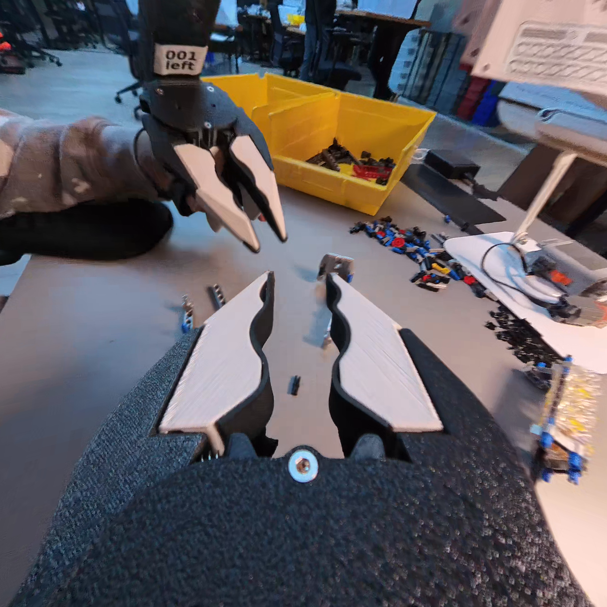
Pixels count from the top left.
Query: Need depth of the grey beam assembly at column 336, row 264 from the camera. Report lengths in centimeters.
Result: The camera is 27.6 cm from the grey beam assembly at column 336, row 264.
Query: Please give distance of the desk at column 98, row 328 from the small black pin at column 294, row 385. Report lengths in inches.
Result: Roughly 7.2 in in a straight line.
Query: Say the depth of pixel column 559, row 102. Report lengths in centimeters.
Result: 23.7 cm, roughly.
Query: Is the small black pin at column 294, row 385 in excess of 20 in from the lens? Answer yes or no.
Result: no
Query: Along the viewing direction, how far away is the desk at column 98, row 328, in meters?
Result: Depth: 0.229 m.
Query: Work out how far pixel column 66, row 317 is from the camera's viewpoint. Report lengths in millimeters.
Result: I'd estimate 233 mm.
